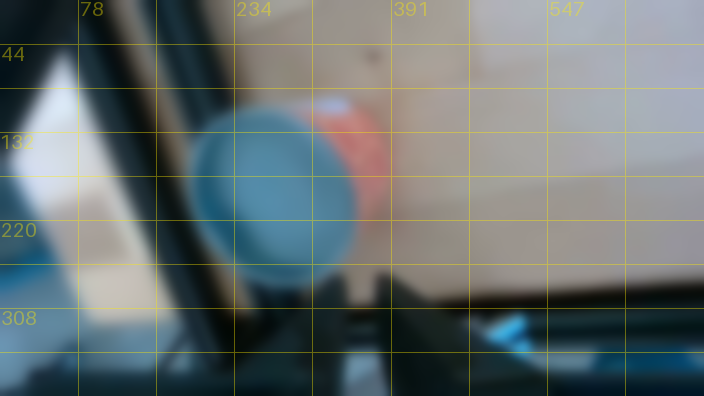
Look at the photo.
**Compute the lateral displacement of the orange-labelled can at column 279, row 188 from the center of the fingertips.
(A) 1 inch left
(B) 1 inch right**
(A) 1 inch left

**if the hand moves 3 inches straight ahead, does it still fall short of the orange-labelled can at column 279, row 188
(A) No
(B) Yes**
(A) No

